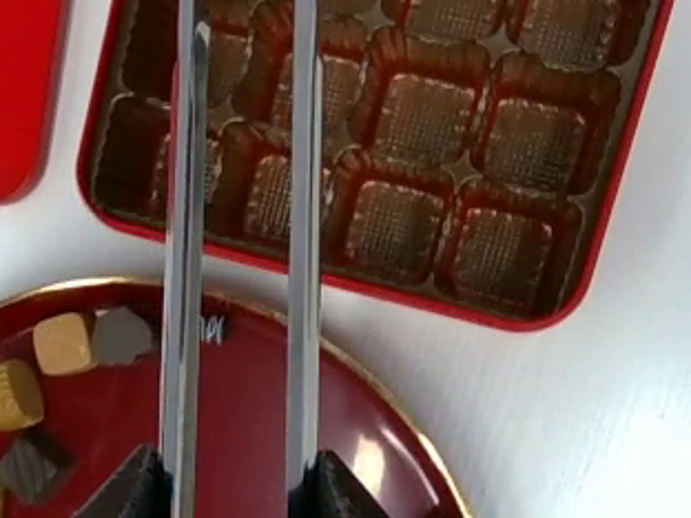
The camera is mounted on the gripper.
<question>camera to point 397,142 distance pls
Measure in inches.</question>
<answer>13.8 in</answer>
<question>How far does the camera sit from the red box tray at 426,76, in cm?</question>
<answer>34.8 cm</answer>
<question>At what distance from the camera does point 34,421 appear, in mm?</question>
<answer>350 mm</answer>
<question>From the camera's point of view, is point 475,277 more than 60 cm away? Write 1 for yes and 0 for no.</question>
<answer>0</answer>
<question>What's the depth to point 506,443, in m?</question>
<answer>0.343 m</answer>
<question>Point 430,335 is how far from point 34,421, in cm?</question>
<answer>16.9 cm</answer>
